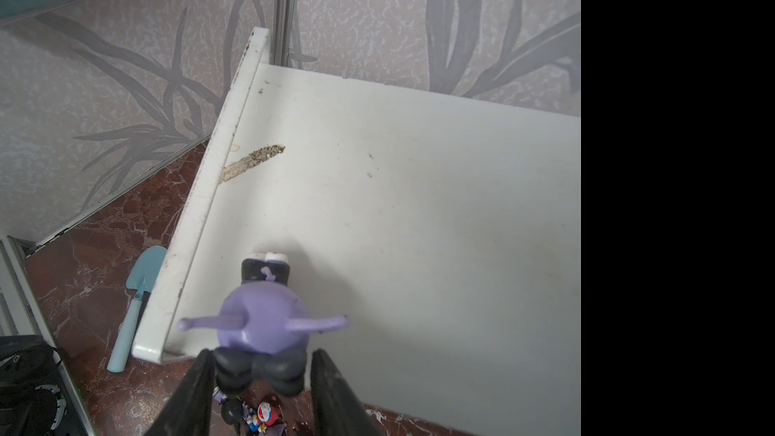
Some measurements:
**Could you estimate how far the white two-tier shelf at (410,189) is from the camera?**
0.160 meters

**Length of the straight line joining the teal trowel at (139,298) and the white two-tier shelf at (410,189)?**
0.434 meters

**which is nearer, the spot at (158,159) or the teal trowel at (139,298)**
the teal trowel at (139,298)

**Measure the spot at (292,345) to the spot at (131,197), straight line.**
0.540 meters

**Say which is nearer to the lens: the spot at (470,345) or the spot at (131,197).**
the spot at (470,345)

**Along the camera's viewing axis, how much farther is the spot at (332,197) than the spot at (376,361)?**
0.035 meters

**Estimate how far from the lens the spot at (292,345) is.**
0.082 meters

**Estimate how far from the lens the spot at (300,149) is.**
0.163 meters

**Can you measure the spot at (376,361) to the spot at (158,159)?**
0.635 meters

